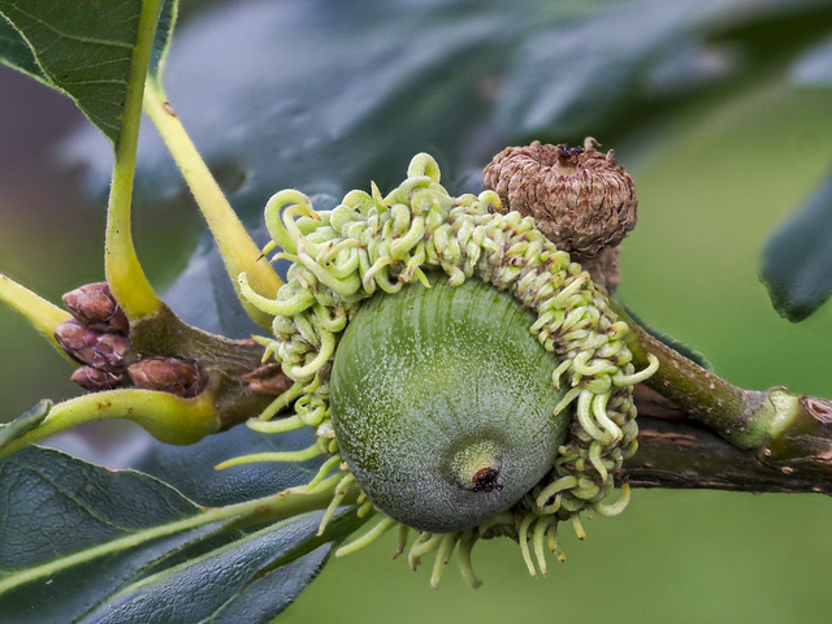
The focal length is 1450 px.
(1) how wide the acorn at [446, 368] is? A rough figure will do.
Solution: 4 cm
